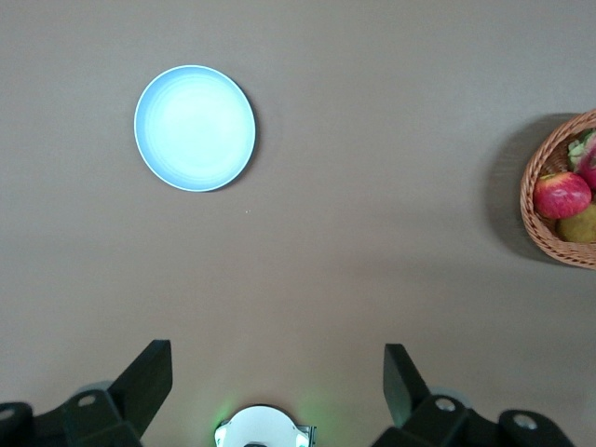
<question>How far back from the lens is pixel [266, 247] in centimeters? Leave out the unit.</question>
<answer>64.4</answer>
<question>Estimate the real-world distance between pixel [512, 433] and pixel [266, 247]. Measure in centimeters. Leave out the unit.</question>
<answer>56.4</answer>
<question>how far is it pixel [485, 132] to pixel [308, 433]
Measure in centimeters. Leave out the unit.</question>
<answer>64.6</answer>
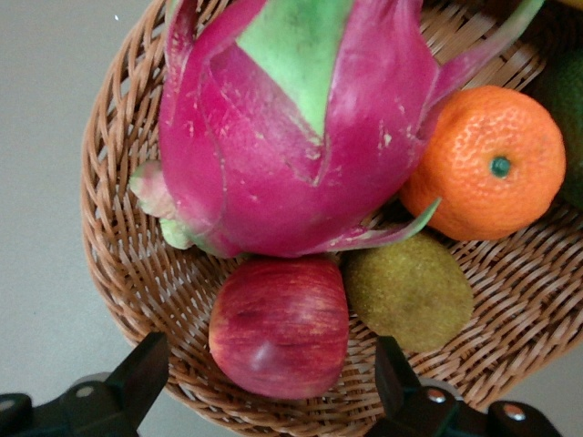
<question>How far back from the lens is pixel [203, 245] in centimeters? Leave out the unit.</question>
<answer>15.0</answer>
<question>Estimate the real-world distance between pixel [43, 188] and pixel [516, 375]. Measure in centimeters. Leave out the unit.</question>
<answer>29.1</answer>
<question>how far is it pixel [135, 254] to pixel [168, 136]
Measure in centimeters. Leave out the unit.</question>
<answer>7.2</answer>
